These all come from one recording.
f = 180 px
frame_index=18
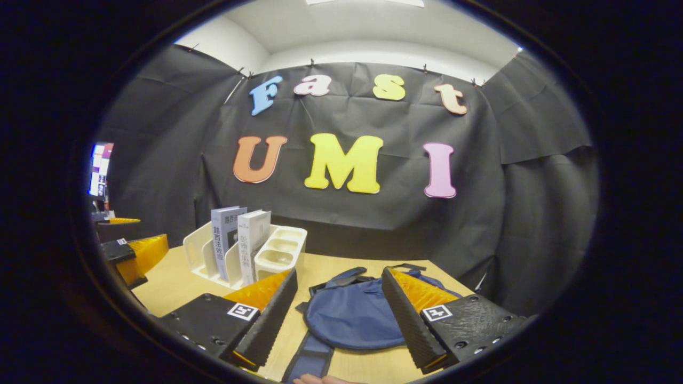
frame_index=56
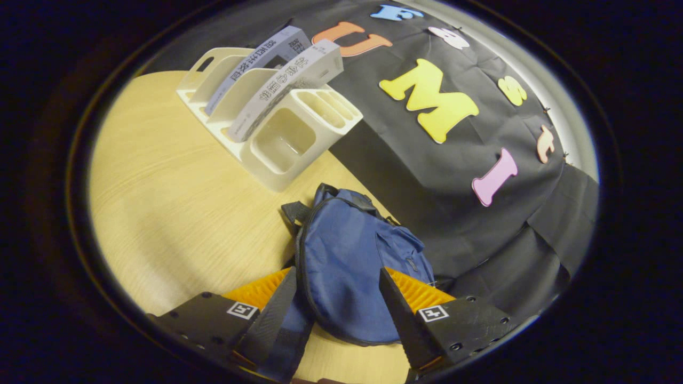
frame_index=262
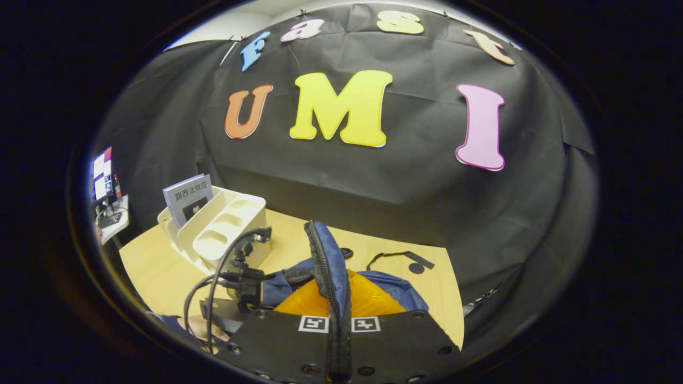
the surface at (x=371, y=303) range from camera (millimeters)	84
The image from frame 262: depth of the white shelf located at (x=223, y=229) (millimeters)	347
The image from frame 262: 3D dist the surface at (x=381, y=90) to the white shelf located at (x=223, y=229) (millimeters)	644
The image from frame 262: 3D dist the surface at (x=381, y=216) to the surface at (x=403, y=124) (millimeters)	355
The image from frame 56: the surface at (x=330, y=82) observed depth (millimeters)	538
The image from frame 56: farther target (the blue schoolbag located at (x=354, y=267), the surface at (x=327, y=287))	blue schoolbag located at (x=354, y=267)
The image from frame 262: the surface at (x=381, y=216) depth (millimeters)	581
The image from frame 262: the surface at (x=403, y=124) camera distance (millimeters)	450
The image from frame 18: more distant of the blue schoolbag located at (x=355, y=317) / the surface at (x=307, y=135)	surface at (x=307, y=135)
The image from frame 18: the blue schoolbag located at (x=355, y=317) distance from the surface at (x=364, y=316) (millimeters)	23
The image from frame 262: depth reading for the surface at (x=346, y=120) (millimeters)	511
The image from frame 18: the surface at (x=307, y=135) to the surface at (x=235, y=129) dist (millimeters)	514
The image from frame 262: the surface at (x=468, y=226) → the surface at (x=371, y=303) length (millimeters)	578
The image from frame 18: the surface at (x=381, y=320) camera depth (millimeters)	277
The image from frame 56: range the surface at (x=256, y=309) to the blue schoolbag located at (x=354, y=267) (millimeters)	162
